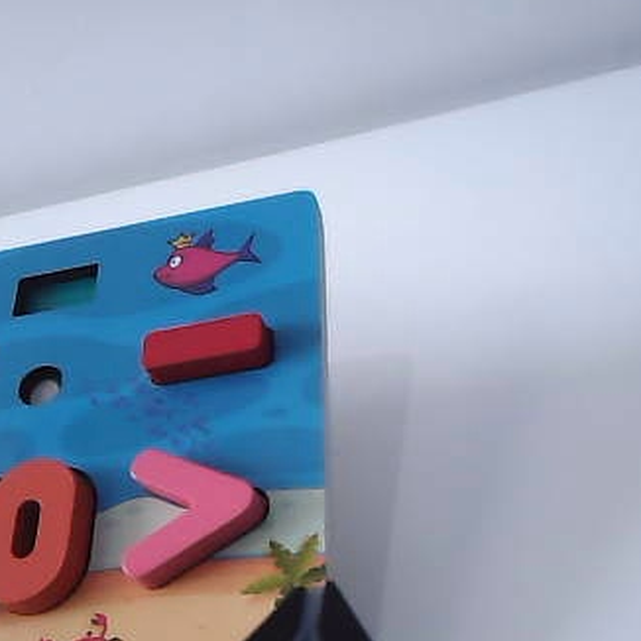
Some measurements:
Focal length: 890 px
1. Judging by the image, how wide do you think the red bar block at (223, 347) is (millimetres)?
13 millimetres
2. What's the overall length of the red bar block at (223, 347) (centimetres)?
3.4 centimetres
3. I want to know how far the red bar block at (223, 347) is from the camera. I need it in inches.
8.8 inches
